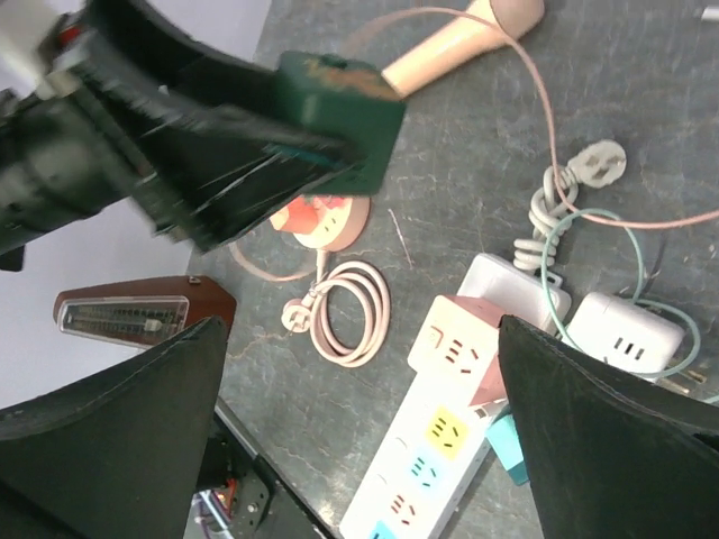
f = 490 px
> what's the side-to-side gap from the fingers to the plug @ x=624, y=336
Use a full sentence.
Compared with the fingertips, the plug @ x=624, y=336 sits off to the side by 6.2 inches to the right.
> What is the projected distance from the fingertips to the plug @ x=624, y=336 along the approach direction? Use a full sentence.
The gripper's remaining advance to be level with the plug @ x=624, y=336 is 2.9 inches.
